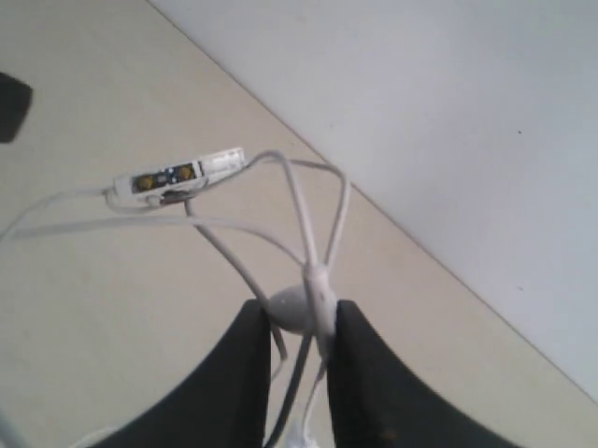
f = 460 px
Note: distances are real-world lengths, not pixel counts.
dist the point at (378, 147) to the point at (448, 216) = 9 cm
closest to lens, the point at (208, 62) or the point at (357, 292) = the point at (357, 292)
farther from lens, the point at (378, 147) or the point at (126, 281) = the point at (378, 147)
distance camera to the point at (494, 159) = 38 cm
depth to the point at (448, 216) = 44 cm
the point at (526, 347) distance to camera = 44 cm
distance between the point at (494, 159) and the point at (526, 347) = 19 cm
